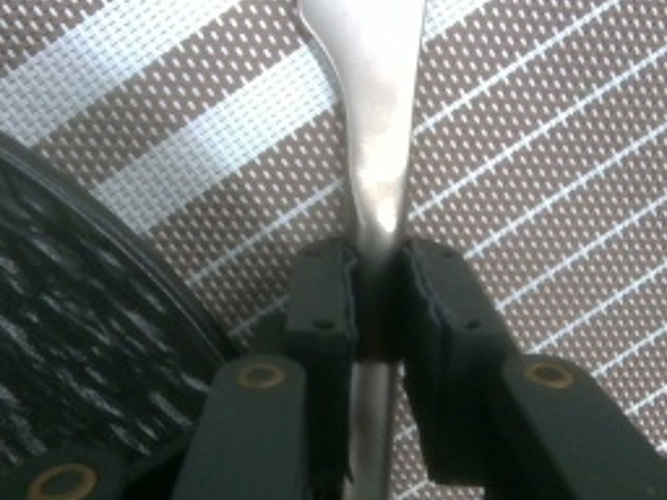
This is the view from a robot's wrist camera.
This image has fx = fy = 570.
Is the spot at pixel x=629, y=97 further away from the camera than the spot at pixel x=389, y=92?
yes

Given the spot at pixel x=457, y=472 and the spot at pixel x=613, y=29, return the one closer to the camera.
Closer: the spot at pixel x=457, y=472

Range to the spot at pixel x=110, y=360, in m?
That's 0.093 m.

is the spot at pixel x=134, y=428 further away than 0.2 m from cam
no

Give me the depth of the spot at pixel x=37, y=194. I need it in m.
That's 0.079 m.

